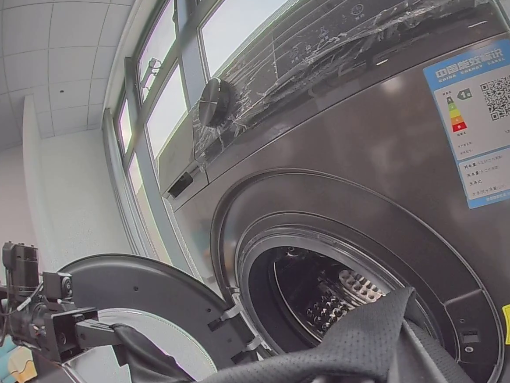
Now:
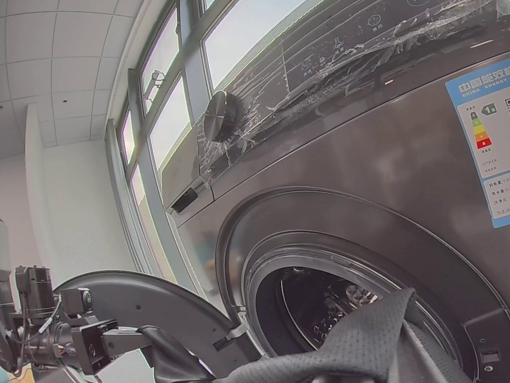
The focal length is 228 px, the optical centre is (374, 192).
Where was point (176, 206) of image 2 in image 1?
[172, 191]
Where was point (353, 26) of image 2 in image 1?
[338, 15]
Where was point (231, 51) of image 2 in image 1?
[228, 39]
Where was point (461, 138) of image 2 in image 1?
[437, 122]
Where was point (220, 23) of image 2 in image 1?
[217, 11]
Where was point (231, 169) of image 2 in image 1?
[225, 152]
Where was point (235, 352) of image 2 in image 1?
[229, 332]
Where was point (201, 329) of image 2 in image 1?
[197, 309]
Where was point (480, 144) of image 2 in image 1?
[455, 128]
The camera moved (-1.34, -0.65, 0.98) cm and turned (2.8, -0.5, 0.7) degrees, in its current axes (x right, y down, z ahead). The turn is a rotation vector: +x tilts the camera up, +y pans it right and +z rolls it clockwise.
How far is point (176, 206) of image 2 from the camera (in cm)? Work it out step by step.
Same point in image 1: (172, 191)
Lens distortion: too large to triangulate
Depth ≈ 33.0 cm
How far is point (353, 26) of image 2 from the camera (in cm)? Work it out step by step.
Same point in image 1: (338, 15)
Lens distortion: too large to triangulate
Depth ≈ 15.4 cm
